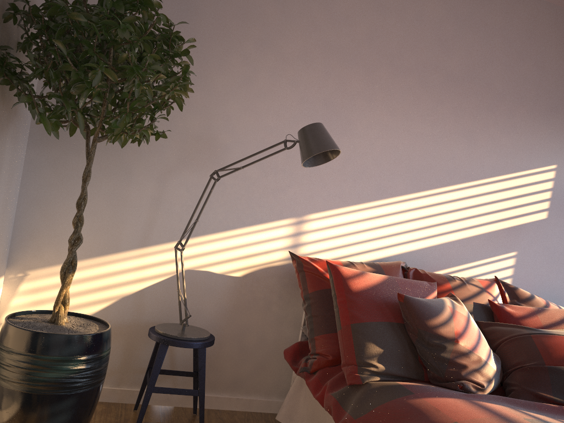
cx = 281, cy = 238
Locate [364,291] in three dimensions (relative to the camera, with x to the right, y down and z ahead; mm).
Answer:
(404, 257, 2374)

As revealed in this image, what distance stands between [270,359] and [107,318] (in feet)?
3.15

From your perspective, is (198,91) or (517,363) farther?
(198,91)

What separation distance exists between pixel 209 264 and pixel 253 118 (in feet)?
2.84

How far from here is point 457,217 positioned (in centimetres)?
319

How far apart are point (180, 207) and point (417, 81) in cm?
166

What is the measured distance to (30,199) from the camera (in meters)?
2.50

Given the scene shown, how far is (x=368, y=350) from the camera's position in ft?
7.32

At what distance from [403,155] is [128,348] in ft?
6.56

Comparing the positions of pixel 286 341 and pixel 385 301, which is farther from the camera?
pixel 286 341

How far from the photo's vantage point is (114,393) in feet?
8.73

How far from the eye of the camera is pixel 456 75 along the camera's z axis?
123 inches

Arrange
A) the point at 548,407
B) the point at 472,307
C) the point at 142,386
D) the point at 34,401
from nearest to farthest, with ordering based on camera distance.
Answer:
1. the point at 34,401
2. the point at 548,407
3. the point at 142,386
4. the point at 472,307

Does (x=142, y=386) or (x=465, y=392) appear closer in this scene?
(x=465, y=392)

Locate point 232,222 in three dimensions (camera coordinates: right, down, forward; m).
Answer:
(-0.28, -0.09, 2.79)

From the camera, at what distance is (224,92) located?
2.73 m

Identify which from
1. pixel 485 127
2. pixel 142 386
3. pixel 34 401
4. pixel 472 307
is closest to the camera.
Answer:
pixel 34 401

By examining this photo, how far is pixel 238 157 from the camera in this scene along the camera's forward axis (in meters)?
2.78

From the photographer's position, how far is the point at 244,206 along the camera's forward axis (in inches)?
110

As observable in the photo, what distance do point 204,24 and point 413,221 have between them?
5.61ft

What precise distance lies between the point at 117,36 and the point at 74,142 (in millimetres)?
1001

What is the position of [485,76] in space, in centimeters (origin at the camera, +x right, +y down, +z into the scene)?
(133, -105, 318)

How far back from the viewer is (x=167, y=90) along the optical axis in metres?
1.91
